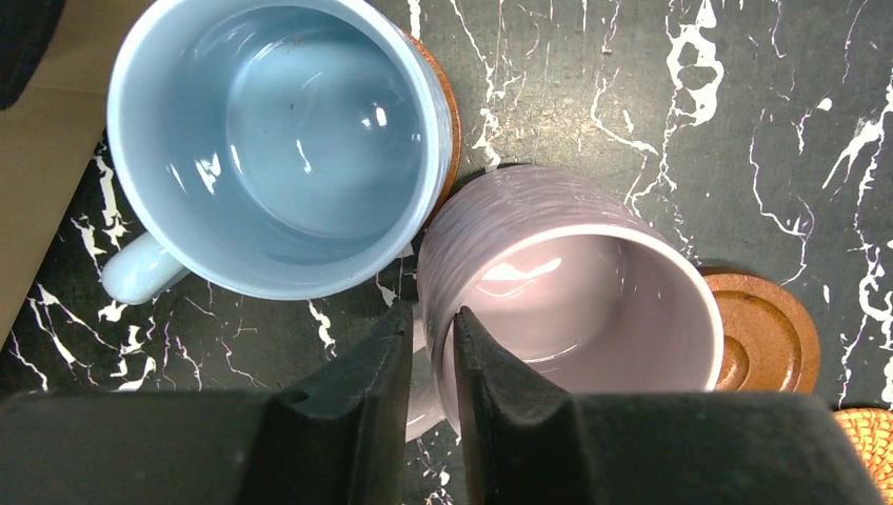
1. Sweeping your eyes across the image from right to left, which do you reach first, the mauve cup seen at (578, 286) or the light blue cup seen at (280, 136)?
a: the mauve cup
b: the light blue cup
a
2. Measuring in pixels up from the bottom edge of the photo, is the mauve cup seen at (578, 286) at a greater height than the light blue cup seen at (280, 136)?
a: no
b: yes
a
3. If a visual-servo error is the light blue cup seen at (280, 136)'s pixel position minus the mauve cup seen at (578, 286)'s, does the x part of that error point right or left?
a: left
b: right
a
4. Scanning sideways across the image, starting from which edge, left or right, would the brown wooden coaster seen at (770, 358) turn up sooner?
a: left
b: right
b
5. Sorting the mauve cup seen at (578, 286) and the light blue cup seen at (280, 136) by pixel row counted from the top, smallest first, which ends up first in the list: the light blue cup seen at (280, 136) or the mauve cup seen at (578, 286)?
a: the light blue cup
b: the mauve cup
a
